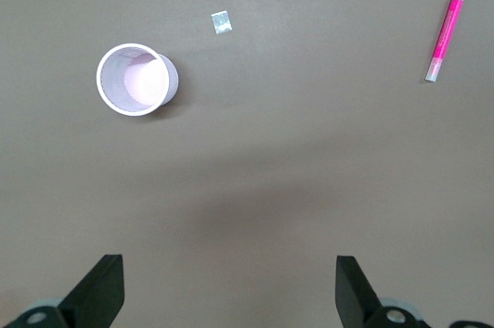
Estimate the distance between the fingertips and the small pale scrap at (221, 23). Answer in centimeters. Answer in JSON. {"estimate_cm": 43.0}
